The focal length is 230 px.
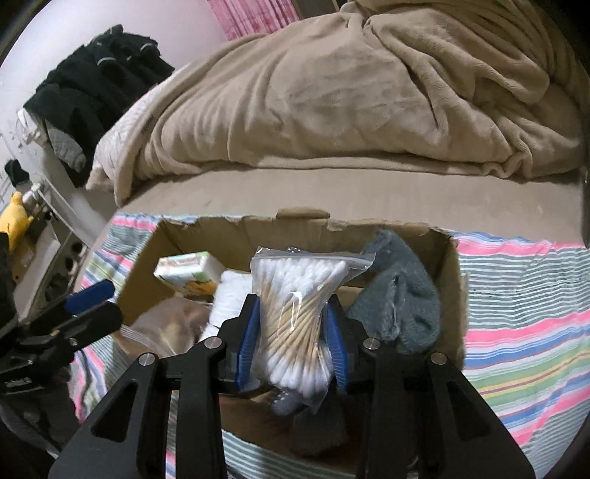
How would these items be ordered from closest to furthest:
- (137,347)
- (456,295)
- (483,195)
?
(456,295), (137,347), (483,195)

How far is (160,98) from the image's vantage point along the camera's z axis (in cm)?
40.1

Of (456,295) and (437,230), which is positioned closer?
(456,295)

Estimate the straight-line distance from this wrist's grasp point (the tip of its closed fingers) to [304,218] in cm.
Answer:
5.1

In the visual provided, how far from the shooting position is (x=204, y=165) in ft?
1.457

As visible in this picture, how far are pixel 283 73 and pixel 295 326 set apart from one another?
327mm

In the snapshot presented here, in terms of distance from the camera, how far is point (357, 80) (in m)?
0.223

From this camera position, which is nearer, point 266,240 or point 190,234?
point 266,240

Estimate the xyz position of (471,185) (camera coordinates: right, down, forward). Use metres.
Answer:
(0.232, -0.072, 0.219)

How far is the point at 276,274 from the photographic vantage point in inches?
4.64

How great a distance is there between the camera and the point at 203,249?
21.2cm

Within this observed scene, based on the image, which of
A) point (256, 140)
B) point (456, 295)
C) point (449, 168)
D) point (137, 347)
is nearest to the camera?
point (456, 295)

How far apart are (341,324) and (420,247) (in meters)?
0.065

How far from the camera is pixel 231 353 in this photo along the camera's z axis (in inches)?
2.90

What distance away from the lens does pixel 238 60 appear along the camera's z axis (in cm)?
40.3

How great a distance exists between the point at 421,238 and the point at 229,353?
0.109m

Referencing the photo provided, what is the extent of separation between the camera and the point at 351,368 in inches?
2.62

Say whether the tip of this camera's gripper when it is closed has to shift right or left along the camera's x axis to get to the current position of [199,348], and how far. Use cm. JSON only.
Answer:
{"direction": "left", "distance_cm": 3.6}

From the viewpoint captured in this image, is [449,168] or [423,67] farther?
[449,168]

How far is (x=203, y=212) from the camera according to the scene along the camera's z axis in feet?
1.174

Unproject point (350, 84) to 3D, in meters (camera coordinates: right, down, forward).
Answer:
(0.074, -0.195, 0.228)

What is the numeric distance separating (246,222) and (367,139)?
0.208 m

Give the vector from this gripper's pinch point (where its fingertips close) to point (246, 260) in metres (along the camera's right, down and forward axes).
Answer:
(-0.041, -0.019, 0.067)

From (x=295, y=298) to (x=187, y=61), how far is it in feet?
8.557

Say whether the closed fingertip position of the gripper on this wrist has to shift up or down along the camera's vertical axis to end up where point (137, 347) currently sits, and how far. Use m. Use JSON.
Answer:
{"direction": "down", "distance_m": 0.042}

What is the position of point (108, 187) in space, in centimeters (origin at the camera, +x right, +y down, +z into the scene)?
(-57.5, -16.8, 52.7)

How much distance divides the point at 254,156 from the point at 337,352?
0.351 meters
